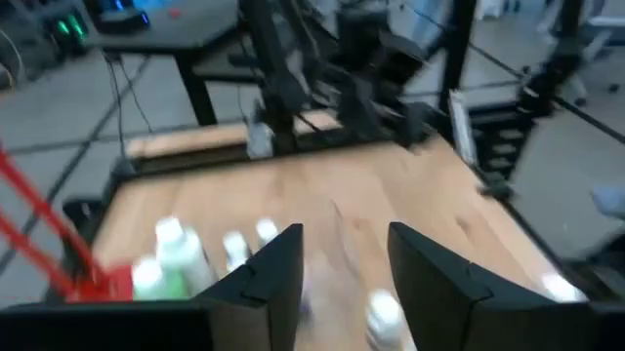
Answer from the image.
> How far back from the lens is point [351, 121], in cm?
About 38.0 centimeters
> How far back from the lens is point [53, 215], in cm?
About 32.6 centimeters
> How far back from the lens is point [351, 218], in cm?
About 54.9 centimeters
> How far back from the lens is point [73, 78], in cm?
About 338.8 centimeters
